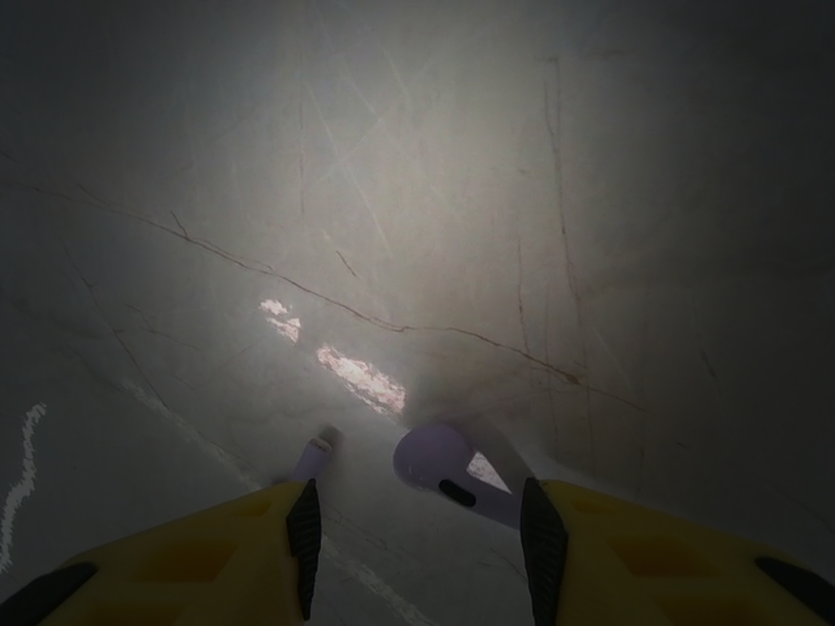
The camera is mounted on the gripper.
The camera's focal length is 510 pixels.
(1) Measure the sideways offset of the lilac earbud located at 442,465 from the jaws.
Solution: right by 0.5cm
